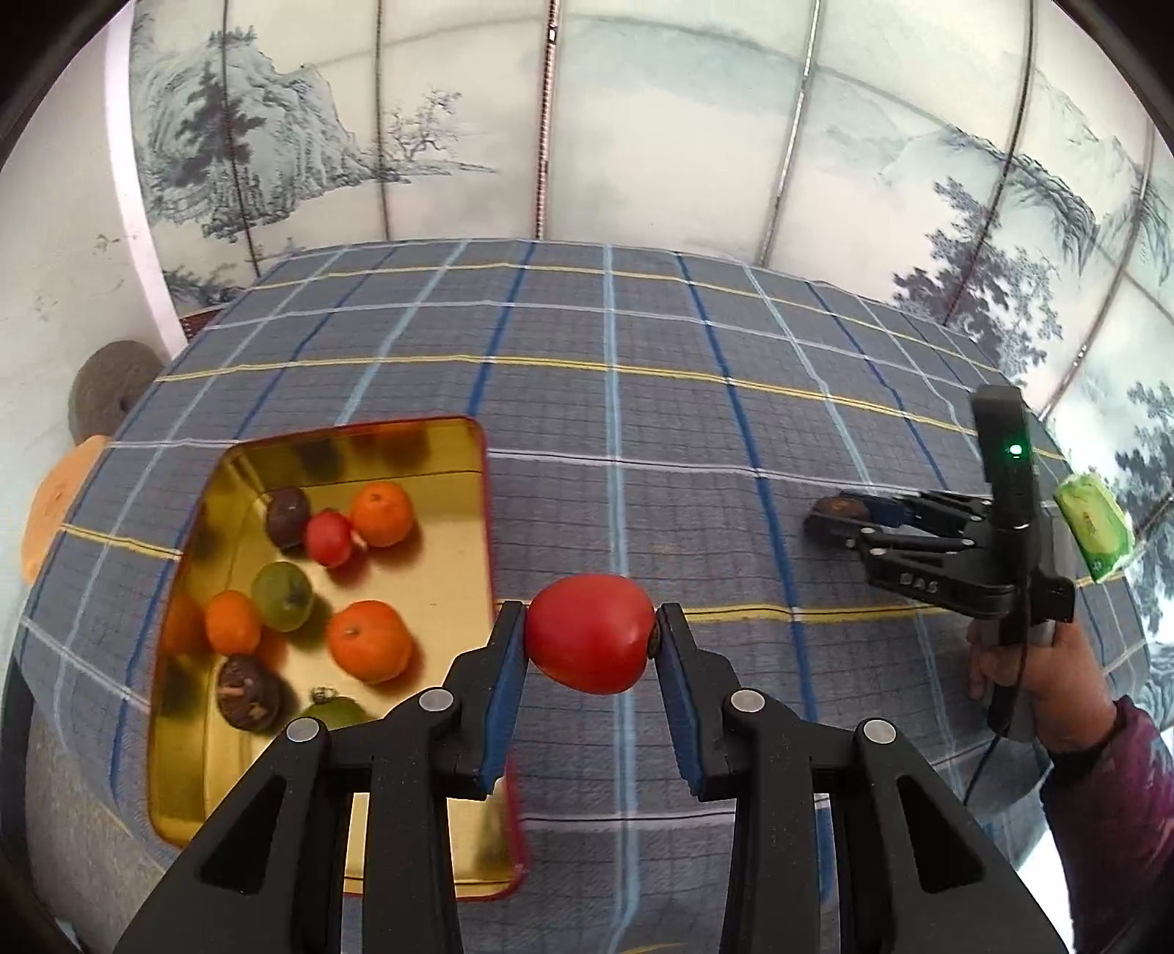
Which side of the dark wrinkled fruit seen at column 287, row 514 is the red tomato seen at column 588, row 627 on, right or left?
right

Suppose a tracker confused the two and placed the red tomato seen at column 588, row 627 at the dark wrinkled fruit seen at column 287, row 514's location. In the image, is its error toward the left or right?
left

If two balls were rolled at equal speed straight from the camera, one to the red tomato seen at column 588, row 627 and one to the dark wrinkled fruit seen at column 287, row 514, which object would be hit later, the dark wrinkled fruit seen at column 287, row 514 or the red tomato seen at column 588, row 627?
the dark wrinkled fruit

